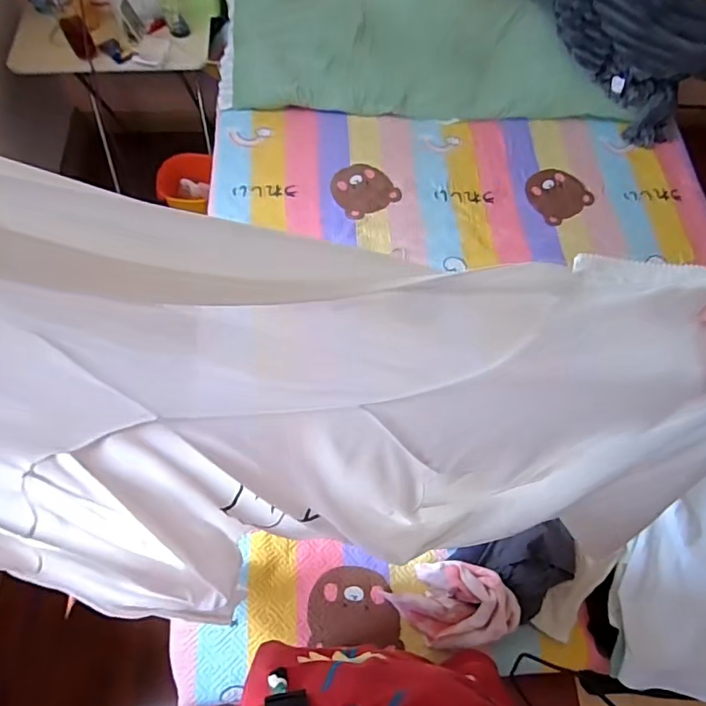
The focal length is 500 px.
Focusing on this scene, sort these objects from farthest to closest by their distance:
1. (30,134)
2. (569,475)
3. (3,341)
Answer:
1. (30,134)
2. (569,475)
3. (3,341)

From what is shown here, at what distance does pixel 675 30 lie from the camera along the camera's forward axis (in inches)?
54.23

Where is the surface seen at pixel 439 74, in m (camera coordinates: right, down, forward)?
(0.271, -0.813, 1.592)

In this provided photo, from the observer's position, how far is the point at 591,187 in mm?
1511

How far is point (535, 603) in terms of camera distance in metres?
0.874

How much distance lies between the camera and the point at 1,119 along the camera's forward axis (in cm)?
179.5

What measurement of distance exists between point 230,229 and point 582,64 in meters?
1.647

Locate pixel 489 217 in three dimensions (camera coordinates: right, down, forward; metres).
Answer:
(0.395, -0.372, 1.441)

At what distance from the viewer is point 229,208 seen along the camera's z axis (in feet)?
4.784

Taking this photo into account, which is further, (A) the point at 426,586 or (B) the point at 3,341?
(A) the point at 426,586

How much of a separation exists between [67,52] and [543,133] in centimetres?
148.8

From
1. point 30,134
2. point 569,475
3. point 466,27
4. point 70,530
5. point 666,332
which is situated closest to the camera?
point 666,332

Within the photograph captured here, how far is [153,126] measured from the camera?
214.7 cm

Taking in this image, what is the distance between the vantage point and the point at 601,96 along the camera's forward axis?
153.1cm

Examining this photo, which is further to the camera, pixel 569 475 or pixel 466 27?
pixel 466 27

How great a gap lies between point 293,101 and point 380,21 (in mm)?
341

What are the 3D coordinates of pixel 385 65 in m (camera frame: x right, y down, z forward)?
(0.110, -0.835, 1.606)

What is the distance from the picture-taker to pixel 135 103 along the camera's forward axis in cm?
208.9

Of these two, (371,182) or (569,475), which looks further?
(371,182)

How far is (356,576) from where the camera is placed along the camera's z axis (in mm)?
963

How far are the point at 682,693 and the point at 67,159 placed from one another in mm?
2640

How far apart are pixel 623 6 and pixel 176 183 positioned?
1.415 metres

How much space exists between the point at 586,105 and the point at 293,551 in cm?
151.1
